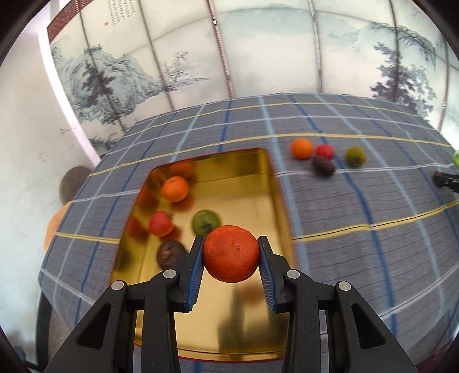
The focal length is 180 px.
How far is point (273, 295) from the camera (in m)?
0.065
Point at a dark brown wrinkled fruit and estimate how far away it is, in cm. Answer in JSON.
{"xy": [169, 250], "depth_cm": 17.3}
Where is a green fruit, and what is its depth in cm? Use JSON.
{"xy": [356, 157], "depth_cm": 22.3}
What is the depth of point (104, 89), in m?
0.917
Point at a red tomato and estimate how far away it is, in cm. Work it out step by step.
Position in the image: (160, 224)
Opposite edges: (154, 213), (165, 235)
Apparent span = √((165 - 154)² + (235 - 213)²) = 25 px
True span ≈ 3.0 cm
Depth = focal length × true span / apparent span = 180 × 3.0 / 25 = 21.6 cm
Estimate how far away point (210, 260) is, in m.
0.097
